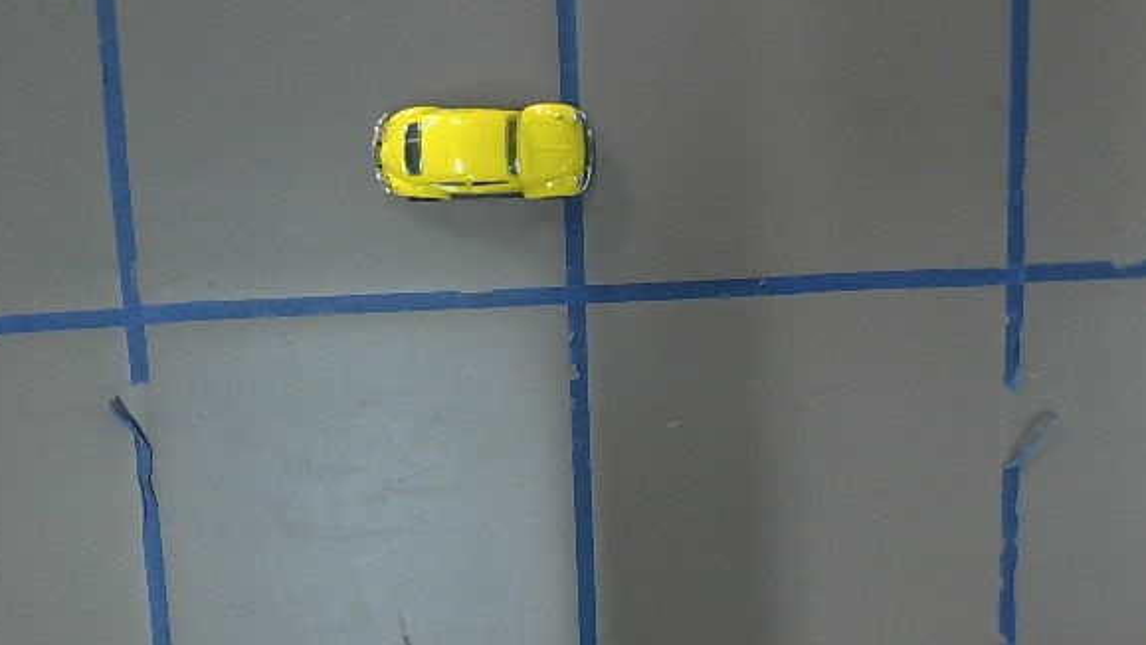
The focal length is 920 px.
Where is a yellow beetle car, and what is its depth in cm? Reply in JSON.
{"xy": [432, 151], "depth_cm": 45.6}
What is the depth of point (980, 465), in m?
0.518
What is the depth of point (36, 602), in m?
0.518
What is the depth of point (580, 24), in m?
0.488
